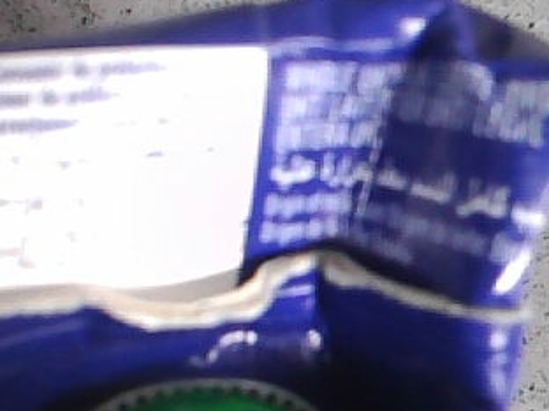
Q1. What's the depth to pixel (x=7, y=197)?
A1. 75 millimetres.

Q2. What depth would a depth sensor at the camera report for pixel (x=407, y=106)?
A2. 78 millimetres.

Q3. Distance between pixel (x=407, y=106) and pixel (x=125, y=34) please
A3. 26 millimetres.

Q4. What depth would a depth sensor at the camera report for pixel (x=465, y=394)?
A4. 79 millimetres.

